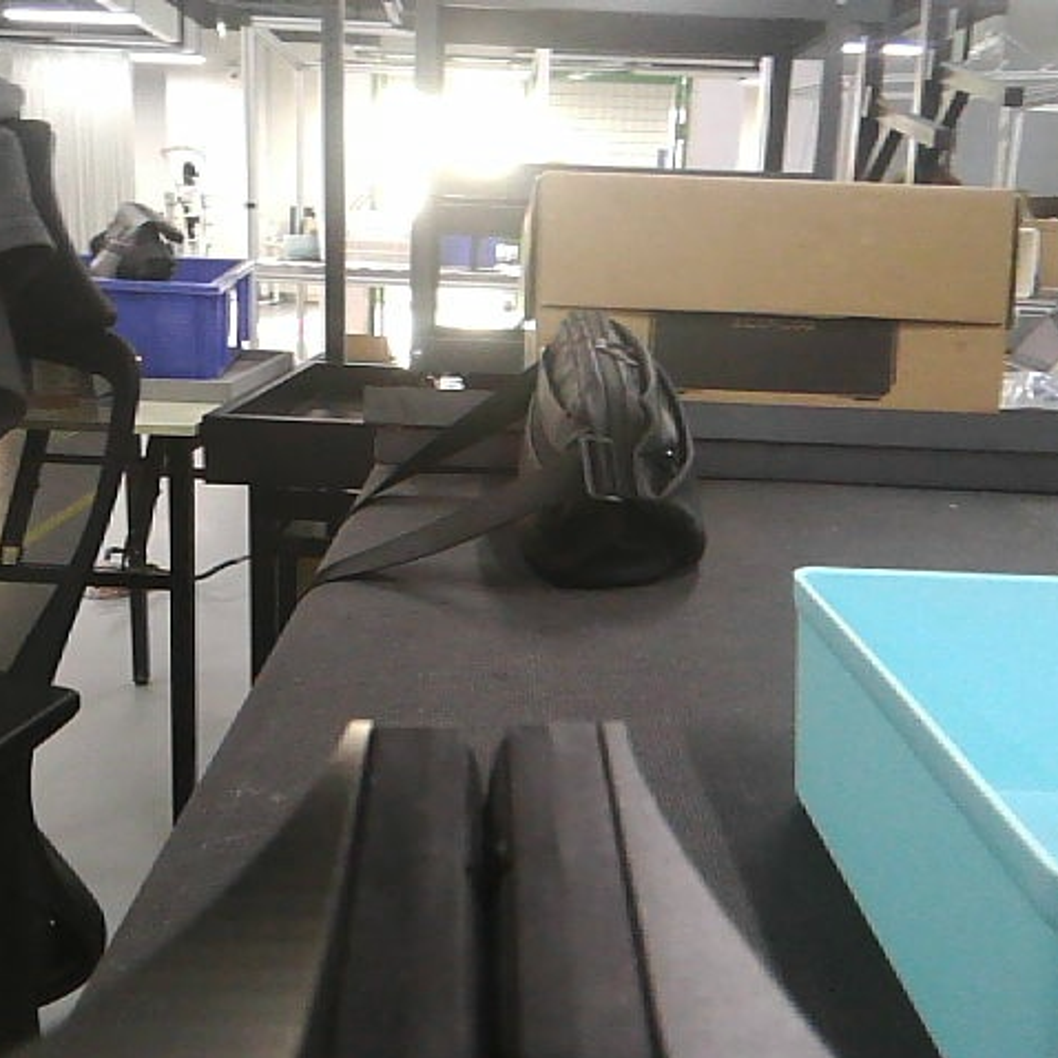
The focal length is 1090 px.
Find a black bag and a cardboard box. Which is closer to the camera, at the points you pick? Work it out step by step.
Black bag: pixel (600, 499), depth ≈ 62.5 cm
Cardboard box: pixel (811, 293), depth ≈ 106.1 cm
Depths: 62.5 < 106.1
Answer: black bag
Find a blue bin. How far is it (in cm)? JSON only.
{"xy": [999, 724], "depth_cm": 47.5}
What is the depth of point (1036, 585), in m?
0.46
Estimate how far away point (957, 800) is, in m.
0.31
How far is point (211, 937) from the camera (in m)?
0.08
